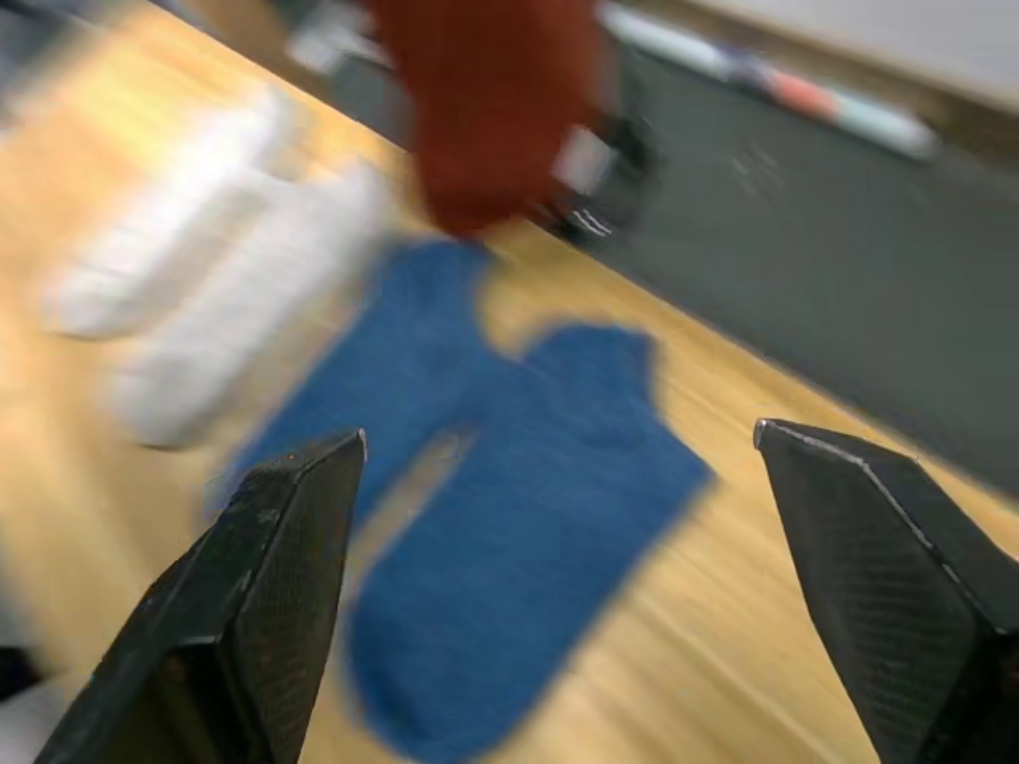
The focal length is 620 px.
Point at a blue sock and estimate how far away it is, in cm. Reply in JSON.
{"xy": [468, 616], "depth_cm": 22.4}
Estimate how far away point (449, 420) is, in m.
0.260
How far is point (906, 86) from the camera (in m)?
0.893
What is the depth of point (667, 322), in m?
0.254
